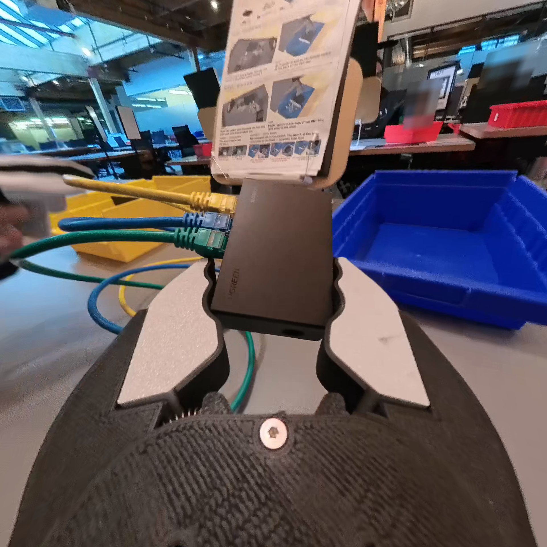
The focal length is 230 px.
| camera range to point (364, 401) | 6.4 centimeters |
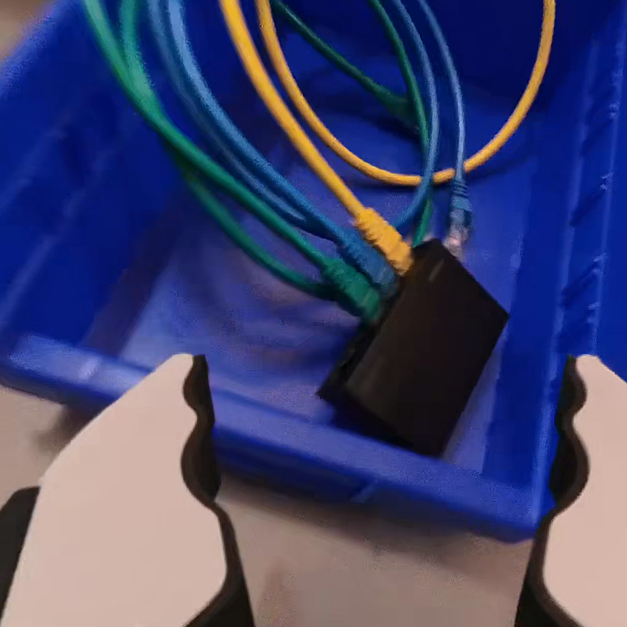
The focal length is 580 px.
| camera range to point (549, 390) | 21.6 centimeters |
